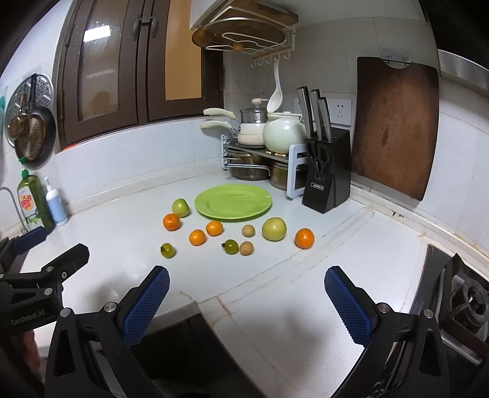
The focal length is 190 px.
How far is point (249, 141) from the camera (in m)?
0.66
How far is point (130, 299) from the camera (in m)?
0.07
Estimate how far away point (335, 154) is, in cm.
41.1
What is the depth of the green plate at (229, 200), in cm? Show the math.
True size: about 21.8 cm
Edges: (194, 201), (271, 201)
Size in the image = 271 - 194 = 77 px
Distance from the camera = focal length * true size / size in the image = 190 * 21.8 / 77 = 53.8 cm
